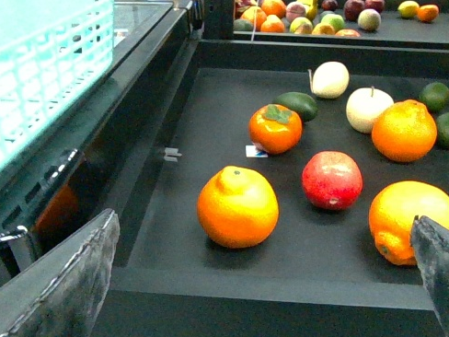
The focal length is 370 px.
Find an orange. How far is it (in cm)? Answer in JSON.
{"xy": [238, 206], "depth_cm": 40.1}
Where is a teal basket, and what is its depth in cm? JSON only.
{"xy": [21, 42], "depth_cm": 27.4}
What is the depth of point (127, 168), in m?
0.443
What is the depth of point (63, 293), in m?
0.073
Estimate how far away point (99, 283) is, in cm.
8.9
